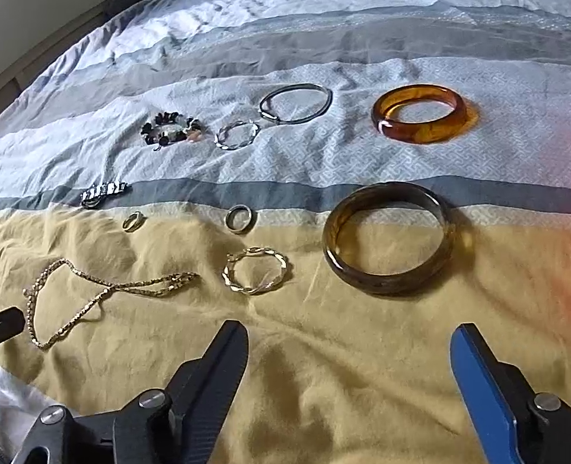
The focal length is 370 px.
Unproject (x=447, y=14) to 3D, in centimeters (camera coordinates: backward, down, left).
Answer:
(-42.0, -31.7, -21.8)

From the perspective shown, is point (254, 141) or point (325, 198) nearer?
point (325, 198)

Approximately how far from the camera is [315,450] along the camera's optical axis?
0.14 meters

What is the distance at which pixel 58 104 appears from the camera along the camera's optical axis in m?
0.60

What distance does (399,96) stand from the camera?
0.28 meters

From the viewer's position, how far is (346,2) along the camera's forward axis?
55.6 centimetres

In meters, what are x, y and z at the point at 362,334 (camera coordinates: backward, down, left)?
(-0.169, 0.050, -0.036)

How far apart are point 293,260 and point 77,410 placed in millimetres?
166

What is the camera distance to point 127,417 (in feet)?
0.23

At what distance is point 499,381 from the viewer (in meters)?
0.07

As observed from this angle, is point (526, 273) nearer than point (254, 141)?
Yes

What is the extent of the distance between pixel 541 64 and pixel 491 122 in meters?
0.13

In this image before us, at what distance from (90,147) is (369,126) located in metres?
0.32

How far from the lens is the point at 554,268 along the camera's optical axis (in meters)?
0.15

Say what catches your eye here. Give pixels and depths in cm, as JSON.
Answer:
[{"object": "bedspread", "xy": [341, 422], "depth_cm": 14.5}]

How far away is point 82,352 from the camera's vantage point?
7.77 inches

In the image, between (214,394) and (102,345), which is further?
(102,345)

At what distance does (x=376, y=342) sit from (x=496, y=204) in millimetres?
111
